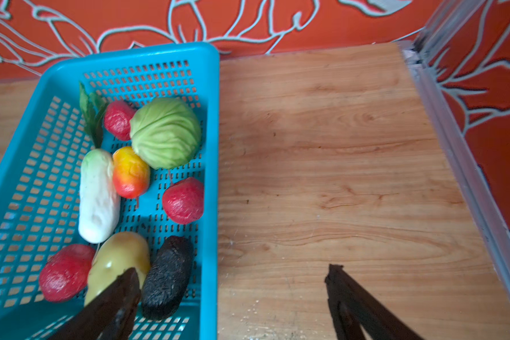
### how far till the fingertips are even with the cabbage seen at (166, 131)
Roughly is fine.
about 18 cm

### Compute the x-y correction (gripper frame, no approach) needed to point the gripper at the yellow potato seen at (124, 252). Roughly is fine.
left: 13 cm / down: 10 cm

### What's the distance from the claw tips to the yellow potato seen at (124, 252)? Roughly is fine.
about 19 cm

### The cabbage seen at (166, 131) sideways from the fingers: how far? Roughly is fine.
left: 8 cm

